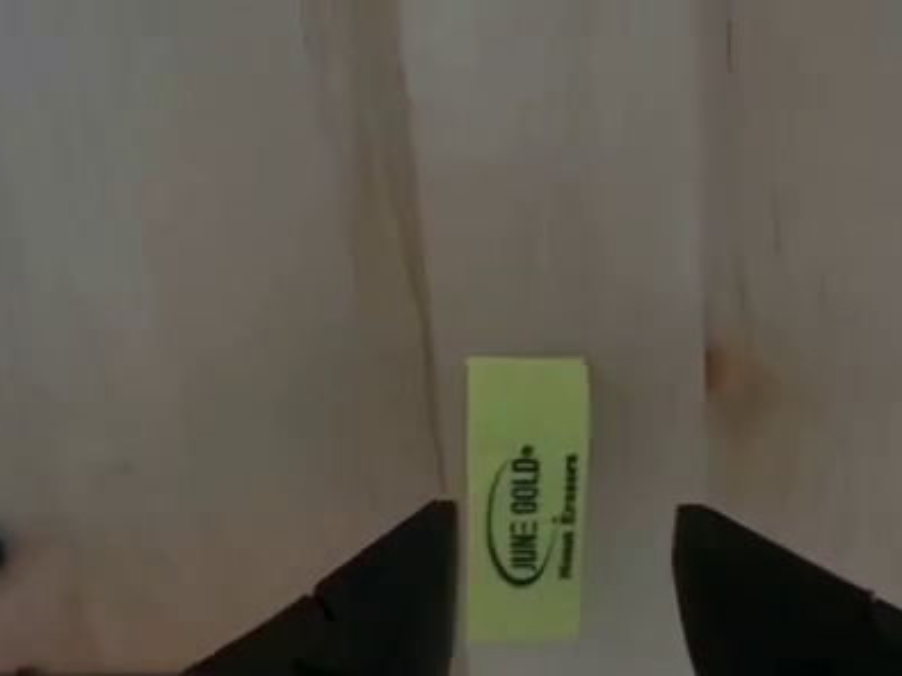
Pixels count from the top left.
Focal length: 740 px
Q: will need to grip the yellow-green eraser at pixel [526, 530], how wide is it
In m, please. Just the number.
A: 0.02
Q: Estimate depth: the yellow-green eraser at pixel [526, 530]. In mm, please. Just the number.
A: 129
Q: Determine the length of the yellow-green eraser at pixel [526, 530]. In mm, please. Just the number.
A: 52
